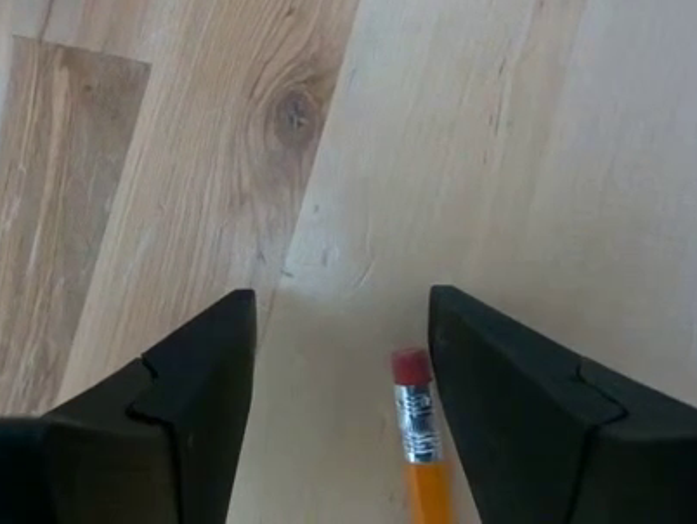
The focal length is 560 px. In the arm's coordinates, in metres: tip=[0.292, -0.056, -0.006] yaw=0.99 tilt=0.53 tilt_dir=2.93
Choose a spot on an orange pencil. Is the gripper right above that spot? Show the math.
Orange pencil: at (425, 469)
Spot straight below the gripper: (348, 315)
Offset right in the picture ≈ 0.014 m
Offset up in the picture ≈ -0.029 m
Picture right, in the arm's axes = (cos(yaw), sin(yaw)) = (cos(0.99), sin(0.99)) = (0.549, 0.836)
Picture up, in the arm's axes = (-sin(yaw), cos(yaw)) = (-0.836, 0.549)
Move = offset right · picture right + offset up · picture up = 0.014 · (0.549, 0.836) + (-0.029) · (-0.836, 0.549) = (0.032, -0.004) m
New position = tip + move = (0.292, -0.056) + (0.032, -0.004) = (0.324, -0.060) m
Length of the move = √(0.032² + (-0.004)²) = 0.032 m
Lined up (within 0.02 m)? 0.032 ≥ 0.02, so no
